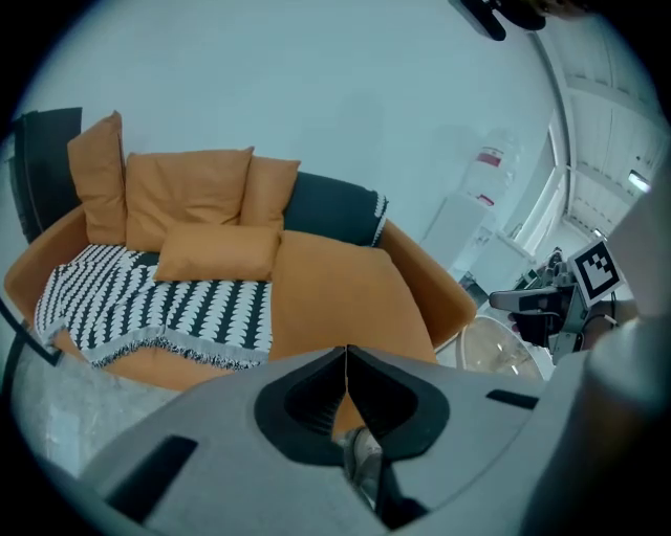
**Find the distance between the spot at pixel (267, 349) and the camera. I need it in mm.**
Approximately 310 millimeters.

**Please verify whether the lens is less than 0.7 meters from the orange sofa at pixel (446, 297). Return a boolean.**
true

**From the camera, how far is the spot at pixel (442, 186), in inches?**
31.1 inches, roughly.

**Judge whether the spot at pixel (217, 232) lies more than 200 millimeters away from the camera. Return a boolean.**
true

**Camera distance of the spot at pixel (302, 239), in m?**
I'd estimate 0.432 meters.

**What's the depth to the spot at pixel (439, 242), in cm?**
89.1 centimeters, roughly.

